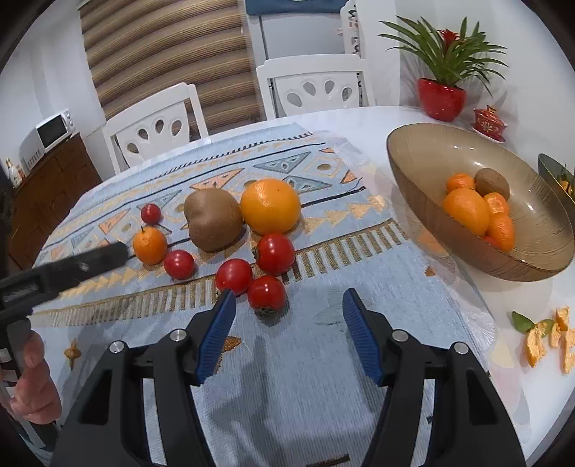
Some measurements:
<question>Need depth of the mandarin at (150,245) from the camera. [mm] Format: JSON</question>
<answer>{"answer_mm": 196}</answer>
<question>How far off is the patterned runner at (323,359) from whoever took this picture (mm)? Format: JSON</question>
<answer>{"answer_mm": 131}</answer>
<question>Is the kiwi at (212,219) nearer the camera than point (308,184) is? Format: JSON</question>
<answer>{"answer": true}</answer>
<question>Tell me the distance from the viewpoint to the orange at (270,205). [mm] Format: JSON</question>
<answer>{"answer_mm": 192}</answer>
